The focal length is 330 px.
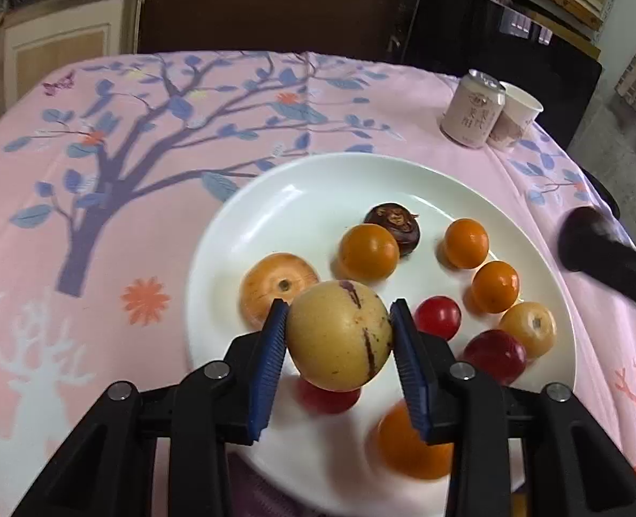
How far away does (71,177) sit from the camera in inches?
9.01

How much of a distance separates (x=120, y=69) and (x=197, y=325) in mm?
422

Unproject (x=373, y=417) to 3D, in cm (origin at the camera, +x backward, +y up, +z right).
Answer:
(-16.3, -8.7, 2.9)

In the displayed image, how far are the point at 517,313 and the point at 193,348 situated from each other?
189 mm

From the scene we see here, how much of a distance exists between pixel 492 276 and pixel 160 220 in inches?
9.35

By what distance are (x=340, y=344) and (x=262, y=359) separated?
0.03 m

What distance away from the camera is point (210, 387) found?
75 mm

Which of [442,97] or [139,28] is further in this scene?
[139,28]

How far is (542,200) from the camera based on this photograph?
0.33 metres

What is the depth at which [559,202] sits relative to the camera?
13.17 inches

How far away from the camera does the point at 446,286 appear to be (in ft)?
0.74

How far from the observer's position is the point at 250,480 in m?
0.14

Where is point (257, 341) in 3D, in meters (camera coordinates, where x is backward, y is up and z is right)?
(-0.096, -0.025, -0.019)

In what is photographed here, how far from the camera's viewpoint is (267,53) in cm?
42.8

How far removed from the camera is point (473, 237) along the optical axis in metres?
0.21

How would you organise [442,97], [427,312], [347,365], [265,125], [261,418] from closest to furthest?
[261,418] → [347,365] → [427,312] → [265,125] → [442,97]

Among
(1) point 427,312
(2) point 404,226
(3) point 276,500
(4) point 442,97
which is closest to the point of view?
(3) point 276,500

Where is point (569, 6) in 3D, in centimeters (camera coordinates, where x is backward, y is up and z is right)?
(-71.8, 98.3, 100.2)

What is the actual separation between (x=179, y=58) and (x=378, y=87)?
0.30m

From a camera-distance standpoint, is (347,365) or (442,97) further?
(442,97)

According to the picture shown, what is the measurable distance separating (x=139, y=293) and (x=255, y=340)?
129 mm

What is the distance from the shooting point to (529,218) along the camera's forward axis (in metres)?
0.31

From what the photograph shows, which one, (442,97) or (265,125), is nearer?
(265,125)
